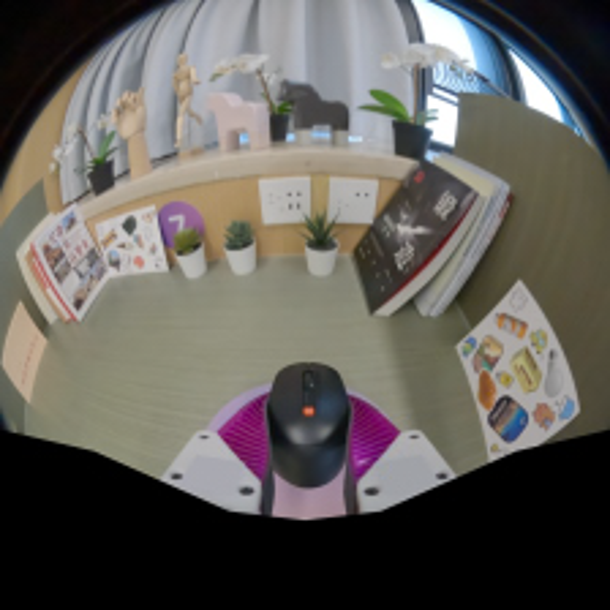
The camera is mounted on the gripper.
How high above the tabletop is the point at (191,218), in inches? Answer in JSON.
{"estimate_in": 4.2}

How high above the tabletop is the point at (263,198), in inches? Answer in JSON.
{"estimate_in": 5.2}

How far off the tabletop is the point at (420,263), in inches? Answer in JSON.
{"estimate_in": 4.2}

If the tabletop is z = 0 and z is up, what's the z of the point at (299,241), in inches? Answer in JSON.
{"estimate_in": 1.3}

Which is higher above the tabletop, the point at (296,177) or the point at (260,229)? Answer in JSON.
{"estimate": "point at (296,177)"}

